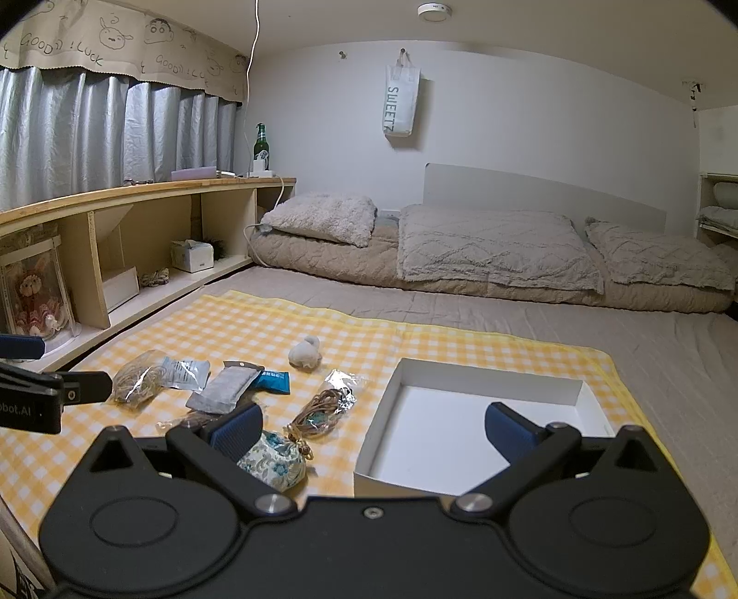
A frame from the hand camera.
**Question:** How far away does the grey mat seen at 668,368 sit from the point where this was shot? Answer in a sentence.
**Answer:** From where the picture was taken, the grey mat seen at 668,368 is about 59.0cm away.

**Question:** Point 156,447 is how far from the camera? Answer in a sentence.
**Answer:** Point 156,447 lies at roughly 7.5cm from the camera.

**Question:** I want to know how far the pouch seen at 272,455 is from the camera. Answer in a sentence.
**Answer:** The estimated depth of the pouch seen at 272,455 from the camera is 33.2cm.

